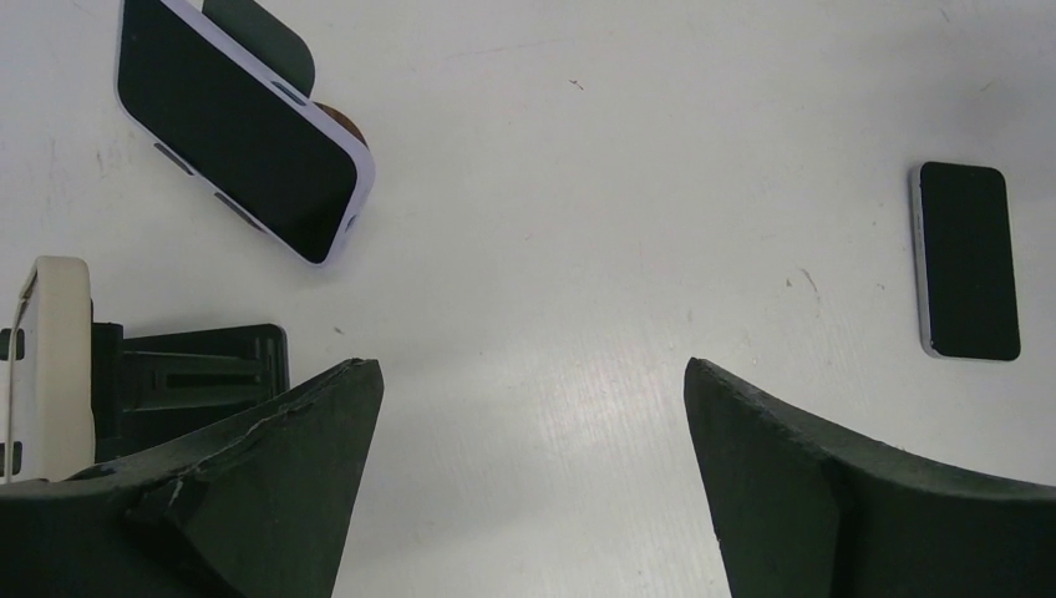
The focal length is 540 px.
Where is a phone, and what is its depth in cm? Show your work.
Pixel: (961, 227)
Opposite edges: (955, 165), (972, 357)
Apparent size = sqrt((972 - 955)**2 + (357 - 165)**2) = 193 px
Actual size ~ 14.4 cm
Distance = focal length * actual size / apparent size = 540 * 14.4 / 193 = 40.3 cm
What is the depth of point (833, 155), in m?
0.400
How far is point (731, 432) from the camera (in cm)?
11.3
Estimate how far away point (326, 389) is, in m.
0.115
